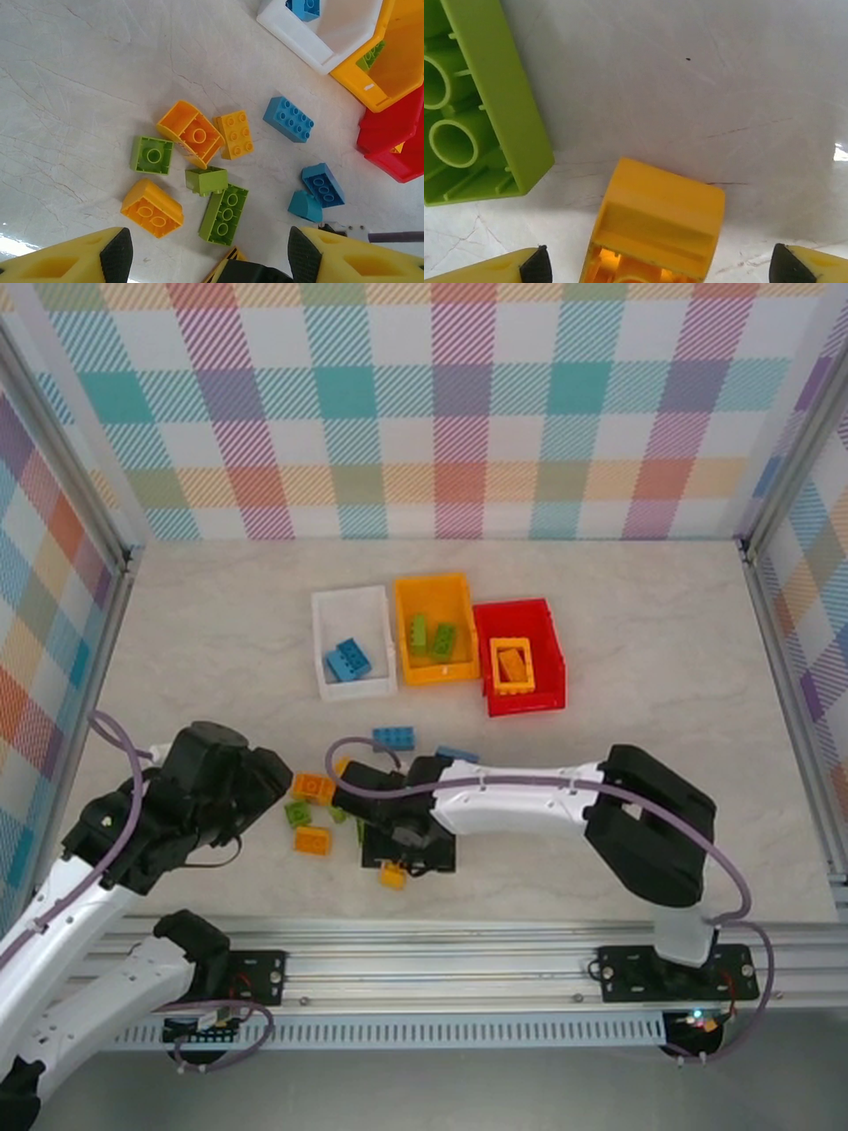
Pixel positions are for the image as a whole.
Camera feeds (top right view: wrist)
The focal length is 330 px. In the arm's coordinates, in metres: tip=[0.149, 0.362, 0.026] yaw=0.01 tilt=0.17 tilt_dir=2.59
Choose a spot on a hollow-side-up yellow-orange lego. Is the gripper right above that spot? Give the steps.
Hollow-side-up yellow-orange lego: at (660, 226)
Spot straight below the gripper: (659, 263)
Offset right in the image ≈ 0.000 m
Offset up in the image ≈ 0.015 m
Image right, in the arm's axes = (cos(yaw), sin(yaw)) = (cos(0.01), sin(0.01)) = (1.000, 0.010)
Image up, in the arm's axes = (-sin(yaw), cos(yaw)) = (-0.010, 1.000)
Move = offset right × image right + offset up × image up = 0.000 × (1.000, 0.010) + 0.015 × (-0.010, 1.000) = (0.000, 0.015) m
Goal = tip + move = (0.149, 0.362) + (0.000, 0.015) = (0.149, 0.377) m
Length of the move = √(0.000² + 0.015²) = 0.015 m
Lined up (within 0.02 m)? 0.015 < 0.02, so yes
